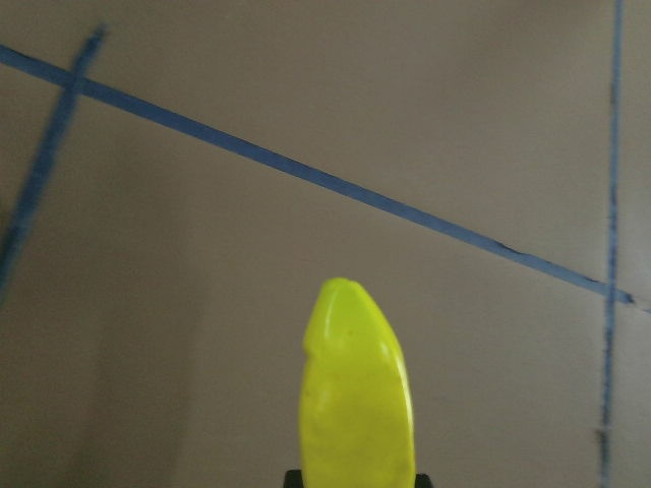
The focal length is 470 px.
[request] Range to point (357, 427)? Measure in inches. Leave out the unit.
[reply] 5.1
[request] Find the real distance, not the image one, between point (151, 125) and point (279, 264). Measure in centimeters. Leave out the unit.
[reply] 10.8
